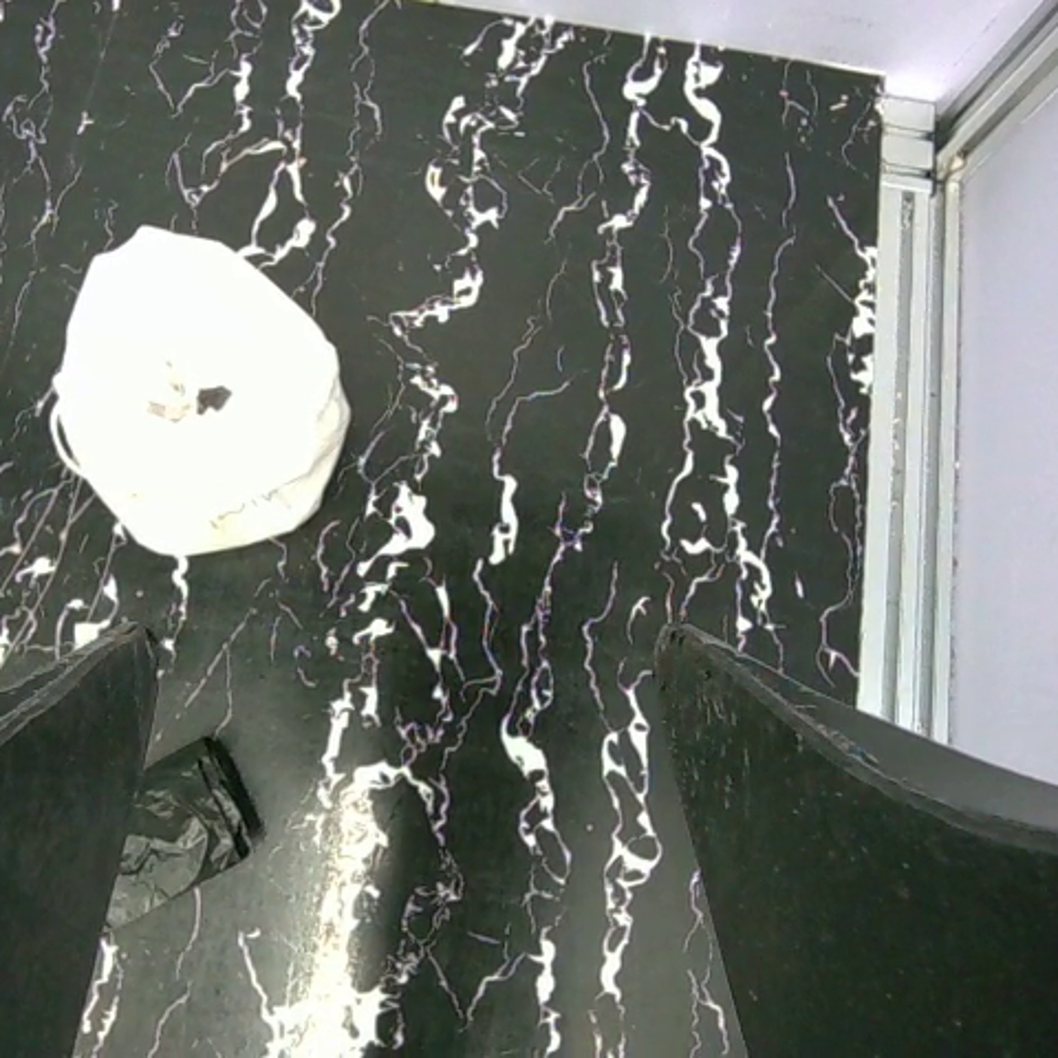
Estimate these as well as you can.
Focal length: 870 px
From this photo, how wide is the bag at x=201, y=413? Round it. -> 13 cm
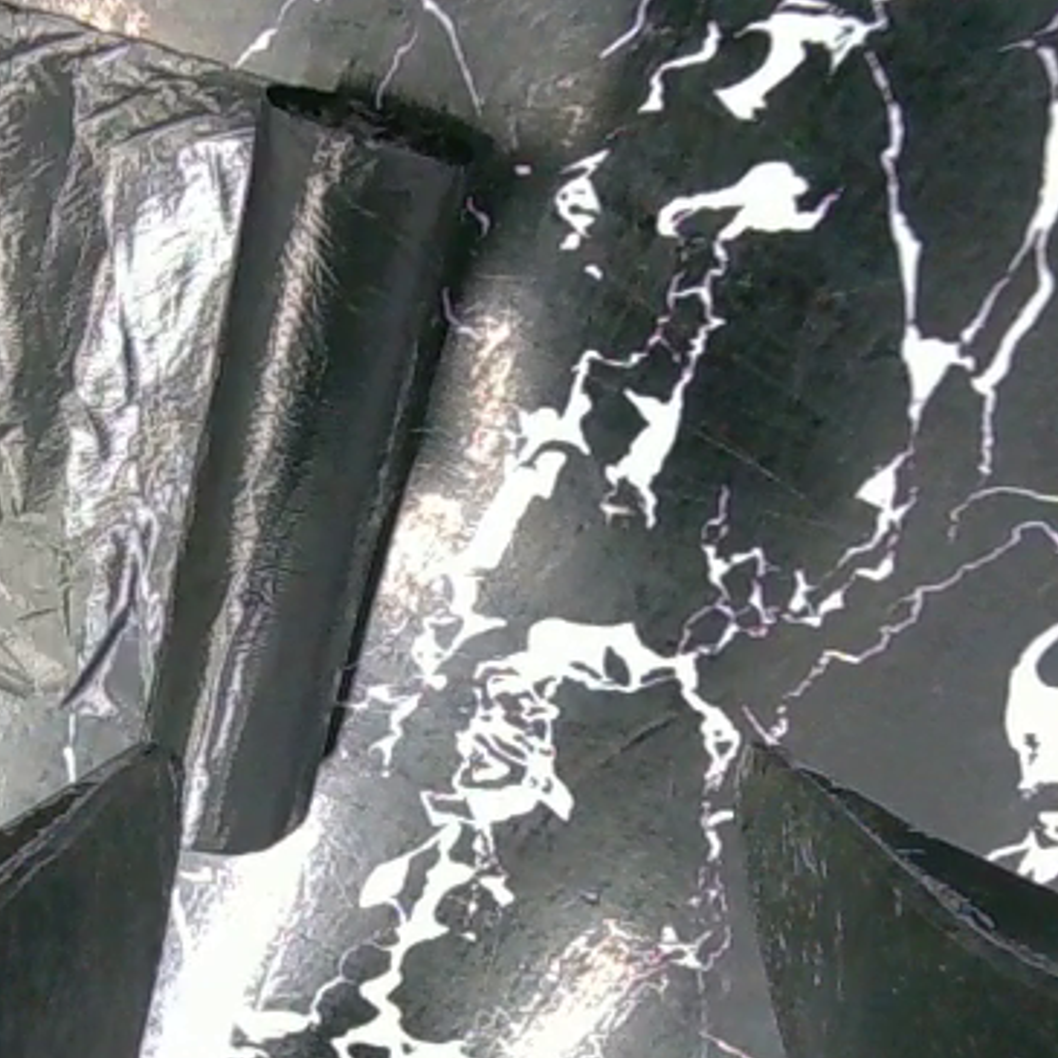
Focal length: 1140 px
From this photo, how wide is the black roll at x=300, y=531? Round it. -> 3 cm
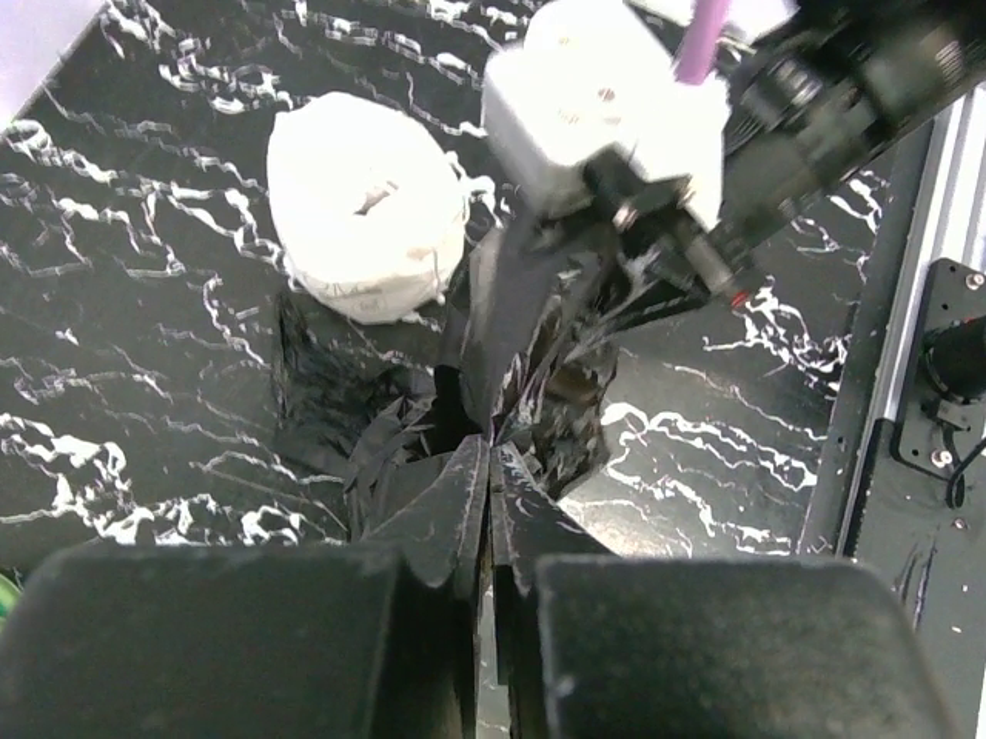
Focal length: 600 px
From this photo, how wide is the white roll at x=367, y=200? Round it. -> 13 cm
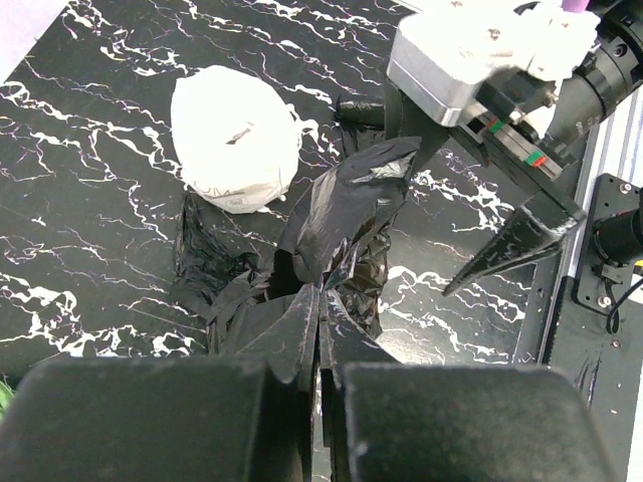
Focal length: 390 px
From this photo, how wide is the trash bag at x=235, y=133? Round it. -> 13 cm
